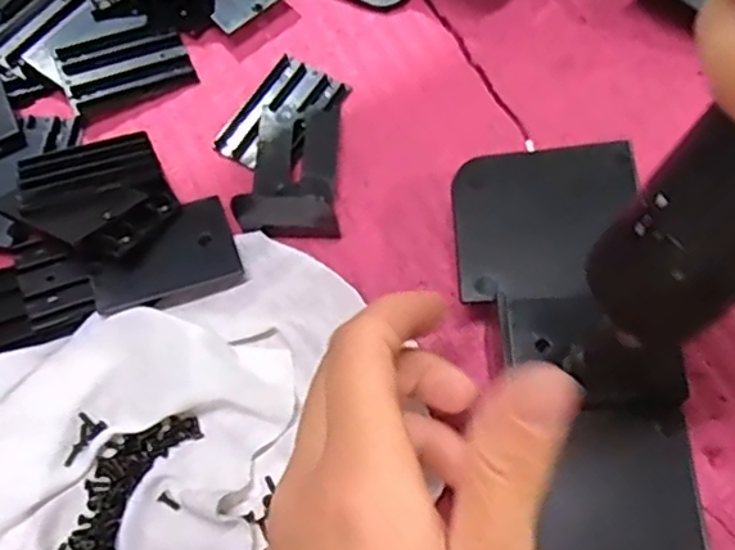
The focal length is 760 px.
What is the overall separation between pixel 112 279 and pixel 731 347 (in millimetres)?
230

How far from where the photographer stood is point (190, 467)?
269mm

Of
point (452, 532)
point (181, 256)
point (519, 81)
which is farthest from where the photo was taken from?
point (519, 81)

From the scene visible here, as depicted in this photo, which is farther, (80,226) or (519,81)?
(519,81)

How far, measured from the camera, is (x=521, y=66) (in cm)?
32.7

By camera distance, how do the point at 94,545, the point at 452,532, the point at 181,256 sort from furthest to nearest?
the point at 181,256 → the point at 94,545 → the point at 452,532

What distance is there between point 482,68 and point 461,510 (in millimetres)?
211

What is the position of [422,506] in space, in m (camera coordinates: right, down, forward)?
(0.013, 0.055, 0.179)

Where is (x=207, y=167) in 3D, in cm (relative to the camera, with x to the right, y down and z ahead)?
(-6.8, -4.5, 32.0)

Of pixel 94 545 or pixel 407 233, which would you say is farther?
pixel 407 233

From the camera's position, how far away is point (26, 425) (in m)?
0.27

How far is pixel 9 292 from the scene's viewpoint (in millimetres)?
285

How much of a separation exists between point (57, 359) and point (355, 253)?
4.66 inches

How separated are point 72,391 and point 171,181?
9.4cm

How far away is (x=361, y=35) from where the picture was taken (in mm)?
340

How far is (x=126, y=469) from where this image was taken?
26.8 cm

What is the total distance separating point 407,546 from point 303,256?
5.82 inches

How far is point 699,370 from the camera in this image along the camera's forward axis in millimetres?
275

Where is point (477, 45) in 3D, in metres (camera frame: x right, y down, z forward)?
(0.048, -0.101, 0.333)

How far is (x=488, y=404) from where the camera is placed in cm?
17.9

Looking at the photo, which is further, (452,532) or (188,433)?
(188,433)

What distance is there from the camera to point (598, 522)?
9.99 inches

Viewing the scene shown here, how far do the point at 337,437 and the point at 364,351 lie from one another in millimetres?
25
